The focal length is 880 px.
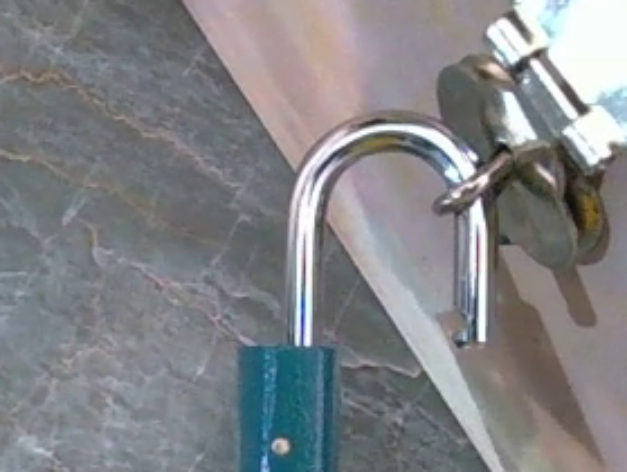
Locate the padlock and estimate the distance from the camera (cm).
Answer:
(286, 468), 8.6 cm

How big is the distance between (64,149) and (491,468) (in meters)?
0.083

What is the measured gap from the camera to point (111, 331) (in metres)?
0.130

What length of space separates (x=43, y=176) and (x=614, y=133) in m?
0.095

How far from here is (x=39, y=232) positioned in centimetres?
13.4

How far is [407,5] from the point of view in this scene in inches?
3.67

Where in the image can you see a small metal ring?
(477, 187)

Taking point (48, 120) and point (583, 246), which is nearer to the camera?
point (583, 246)

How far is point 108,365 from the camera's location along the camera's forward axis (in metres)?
0.128

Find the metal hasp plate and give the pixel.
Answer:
(605, 34)

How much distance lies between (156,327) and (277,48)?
0.146 ft

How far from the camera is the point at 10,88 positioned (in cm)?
14.3

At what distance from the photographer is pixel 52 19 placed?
150 mm

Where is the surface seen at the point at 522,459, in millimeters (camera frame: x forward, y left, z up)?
(119, -29, -31)

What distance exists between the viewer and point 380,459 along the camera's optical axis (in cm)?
13.0

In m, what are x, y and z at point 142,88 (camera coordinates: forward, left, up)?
(0.148, 0.028, 0.024)

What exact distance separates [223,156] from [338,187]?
23 millimetres

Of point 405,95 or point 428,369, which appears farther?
point 428,369

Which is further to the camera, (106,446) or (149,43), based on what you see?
(149,43)

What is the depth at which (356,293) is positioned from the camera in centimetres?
14.0
